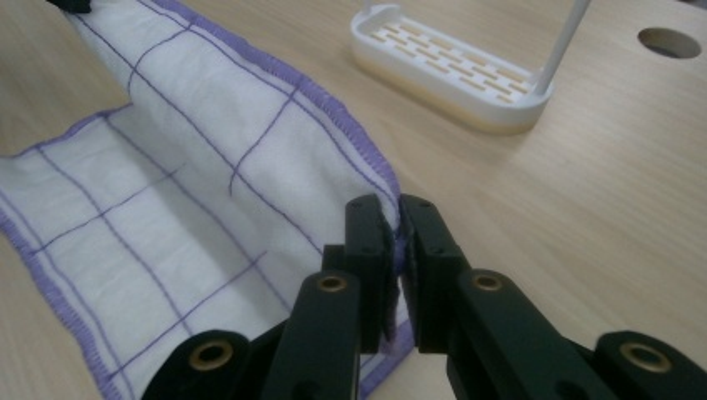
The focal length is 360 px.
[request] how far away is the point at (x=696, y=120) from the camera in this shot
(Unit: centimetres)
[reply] 25.9 centimetres.
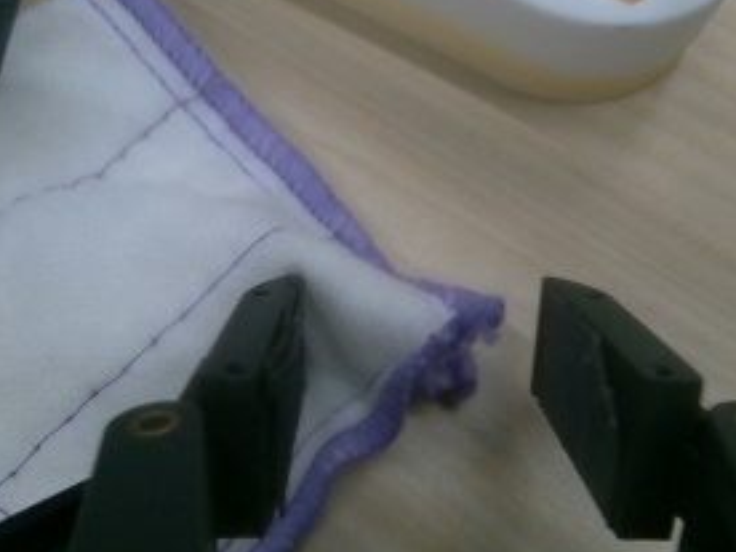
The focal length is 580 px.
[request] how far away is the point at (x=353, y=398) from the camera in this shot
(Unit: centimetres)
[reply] 9.6 centimetres.
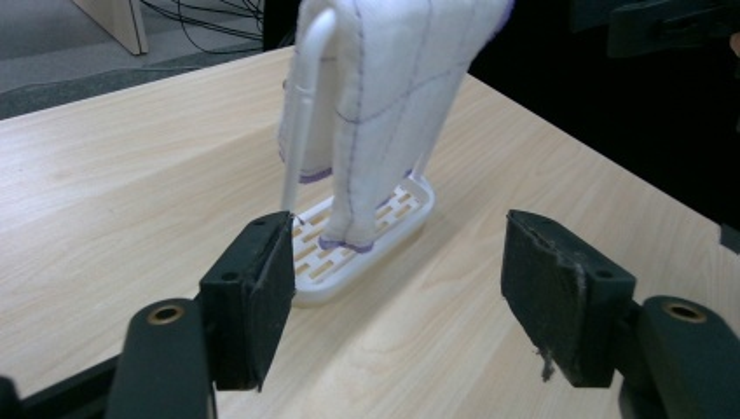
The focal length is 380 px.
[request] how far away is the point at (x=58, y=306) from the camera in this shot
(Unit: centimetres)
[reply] 22.2 centimetres.
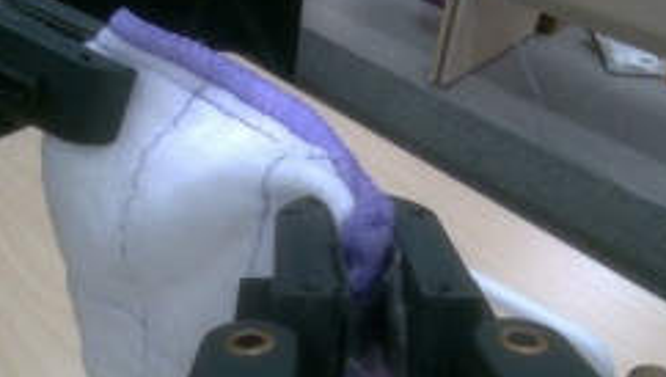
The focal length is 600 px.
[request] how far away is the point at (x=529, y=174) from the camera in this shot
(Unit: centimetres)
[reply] 157.3 centimetres.
